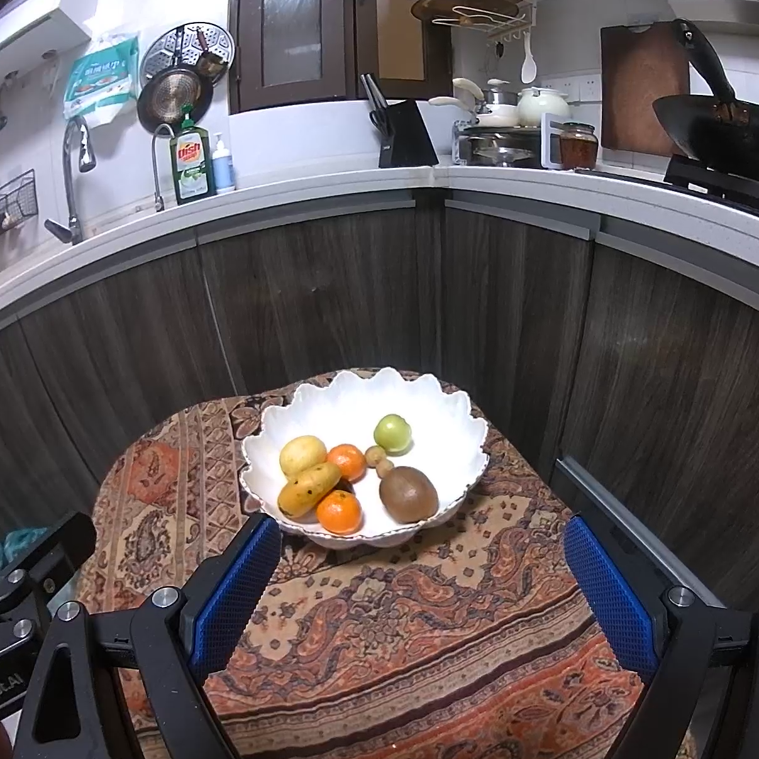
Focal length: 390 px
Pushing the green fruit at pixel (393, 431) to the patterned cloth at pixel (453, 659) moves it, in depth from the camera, closer
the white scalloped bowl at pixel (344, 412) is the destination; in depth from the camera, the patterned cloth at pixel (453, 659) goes farther
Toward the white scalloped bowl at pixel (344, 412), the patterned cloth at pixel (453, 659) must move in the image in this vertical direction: up.
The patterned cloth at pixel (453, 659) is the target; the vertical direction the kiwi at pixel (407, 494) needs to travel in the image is down.
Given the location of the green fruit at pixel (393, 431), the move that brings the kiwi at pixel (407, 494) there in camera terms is 2.1 cm left, 5.6 cm up and 9.2 cm forward.
